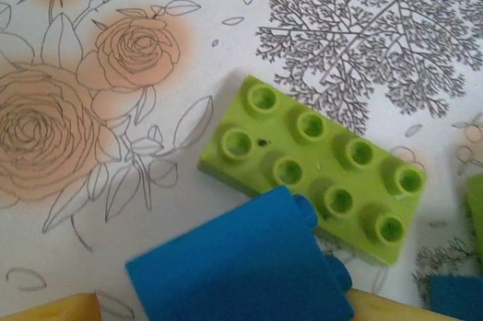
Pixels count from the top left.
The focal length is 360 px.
If someone said the lime green brick at (270, 143) is farther from the camera than the small blue plastic brick at (243, 290), would they be right or wrong?
Answer: right
Imagine walking toward the camera from a point far beyond both objects along its line of sight. Which would you reach second, the lime green brick at (270, 143) or the small blue plastic brick at (243, 290)?
Answer: the small blue plastic brick
